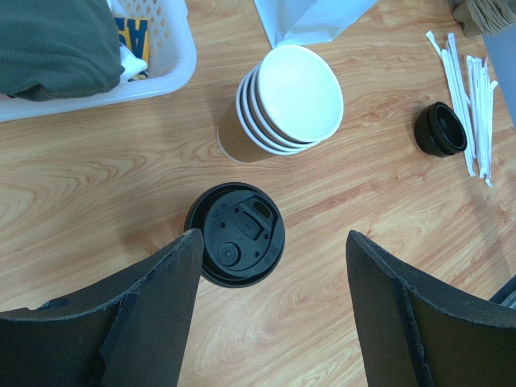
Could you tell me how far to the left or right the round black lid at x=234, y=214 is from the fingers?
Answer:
Approximately 3.4 centimeters left.
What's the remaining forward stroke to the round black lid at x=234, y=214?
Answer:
Roughly 8.9 centimeters ahead of the tips.
